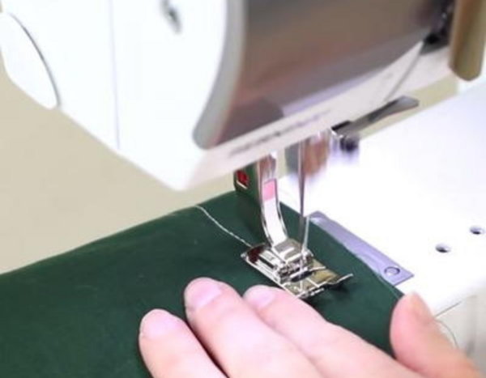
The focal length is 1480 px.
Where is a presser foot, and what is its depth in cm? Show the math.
Position in the image: (293, 269)
Edges: (246, 251), (340, 286)
Size in pixels = sqrt((340 - 246)^2 + (286 - 251)^2) = 100 px
True size ≈ 3.0 cm
Distance = focal length * true size / size in pixels = 1480 * 3.0 / 100 = 44.4 cm
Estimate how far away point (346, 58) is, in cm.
34.1
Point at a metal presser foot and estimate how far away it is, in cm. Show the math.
Position in the image: (278, 242)
Edges: (245, 167), (310, 297)
Size in pixels = sqrt((310 - 245)^2 + (297 - 167)^2) = 145 px
True size ≈ 4.3 cm
Distance = focal length * true size / size in pixels = 1480 * 4.3 / 145 = 43.9 cm
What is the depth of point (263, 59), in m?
0.324
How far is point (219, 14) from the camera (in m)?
0.312
